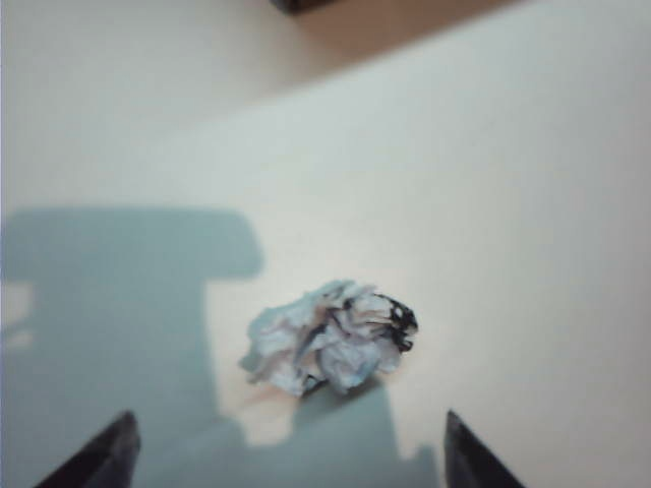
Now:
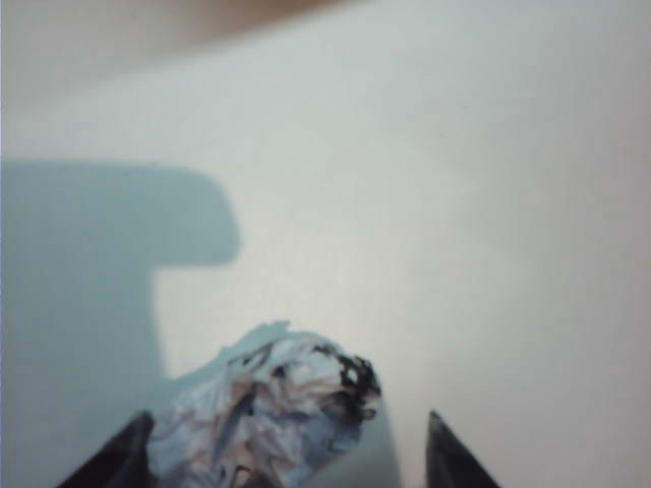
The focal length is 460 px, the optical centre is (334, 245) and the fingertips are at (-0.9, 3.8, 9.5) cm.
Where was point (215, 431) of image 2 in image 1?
[300, 340]
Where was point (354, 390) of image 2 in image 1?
[399, 325]
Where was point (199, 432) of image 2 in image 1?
[290, 335]
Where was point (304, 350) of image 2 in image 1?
[366, 292]
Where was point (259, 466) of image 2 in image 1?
[326, 368]
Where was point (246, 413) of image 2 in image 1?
[320, 332]
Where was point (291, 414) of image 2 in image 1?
[351, 337]
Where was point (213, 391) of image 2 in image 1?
[300, 312]
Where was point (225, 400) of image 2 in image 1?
[310, 316]
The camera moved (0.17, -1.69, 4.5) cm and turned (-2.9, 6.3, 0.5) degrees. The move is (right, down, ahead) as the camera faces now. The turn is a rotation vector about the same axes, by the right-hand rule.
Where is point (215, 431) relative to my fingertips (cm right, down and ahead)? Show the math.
Same point in image 1: (300, 340)
Lens distortion: small
Without the rotation = (300, 340) rotated by (2.9, -6.3, -0.5) degrees = (250, 318)
Shift in y = 318 − 431 = -113 px
Pixels from centre = 318 − 245 = 73 px
Depth = (focal length × move down − pixels from centre × move ahead) ÷ shift = (460 × (-1.69) − 73 × 4.5) ÷ (-113) = (-777.4 − 328.5) ÷ (-113) = -1105.9 ÷ (-113) = 9.8 cm
Right of the camera = (x − centre x) × depth ÷ focal length = (215 − 334) × 9.8 ÷ 460 = -2.5 cm
Down from the camera = (y − centre y) × depth ÷ focal length = (431 − 245) × 9.8 ÷ 460 = 4.0 cm
Offset = (right, down, depth) − fingertips = (-2.5, 4.0, 9.8) − (-0.9, 3.8, 9.5) = (-1.6, 0.2, 0.3) cm
Is that point where the fingertips would close? yes
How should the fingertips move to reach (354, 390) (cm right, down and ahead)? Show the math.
Same point in image 1: (399, 325)
Lens distortion: small
Without the rotation = (399, 325) rotated by (2.9, -6.3, -0.5) degrees = (348, 300)
Shift in y = 300 − 390 = -90 px
Pixels from centre = 300 − 245 = 55 px
Depth = (focal length × move down − pixels from centre × move ahead) ÷ shift = (460 × (-1.69) − 55 × 4.5) ÷ (-90) = (-777.4 − 247.5) ÷ (-90) = -1024.9 ÷ (-90) = 11.4 cm
Right of the camera = (x − centre x) × depth ÷ focal length = (354 − 334) × 11.4 ÷ 460 = 0.5 cm
Down from the camera = (y − centre y) × depth ÷ focal length = (390 − 245) × 11.4 ÷ 460 = 3.6 cm
Offset = (right, down, depth) − fingertips = (0.5, 3.6, 11.4) − (-0.9, 3.8, 9.5) = (1.4, -0.2, 1.9) cm
Is that point where the fingertips would close? no
